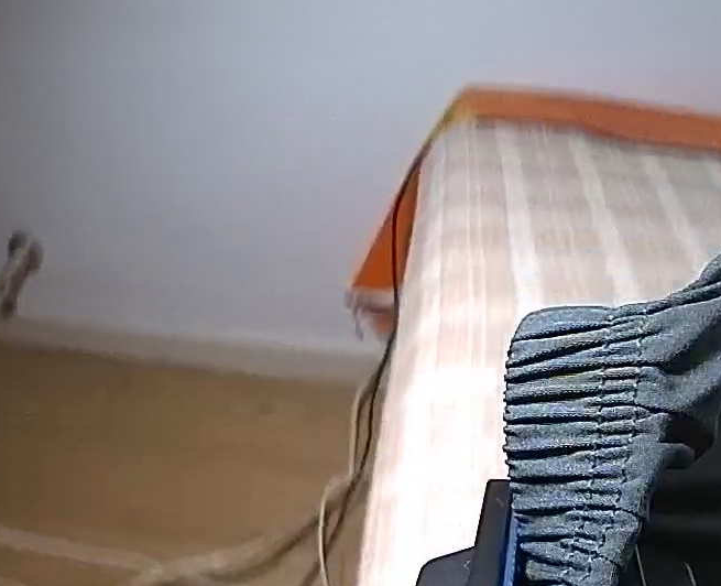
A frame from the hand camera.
I need the actual distance from the spot at pixel (x=268, y=97) to the spot at pixel (x=13, y=289), not the on-screen one.
roughly 0.386 m
So how far away from us is the spot at pixel (x=503, y=254) in this picture?
roughly 0.316 m
If you stretched a string from the spot at pixel (x=36, y=56) straight to the spot at pixel (x=466, y=71), how long would it be?
roughly 0.375 m
Of the spot at pixel (x=51, y=464) and the spot at pixel (x=268, y=97), which sits deeper in the scene?
the spot at pixel (x=51, y=464)
The spot at pixel (x=503, y=254) to the spot at pixel (x=351, y=166), how far?
roughly 0.270 m
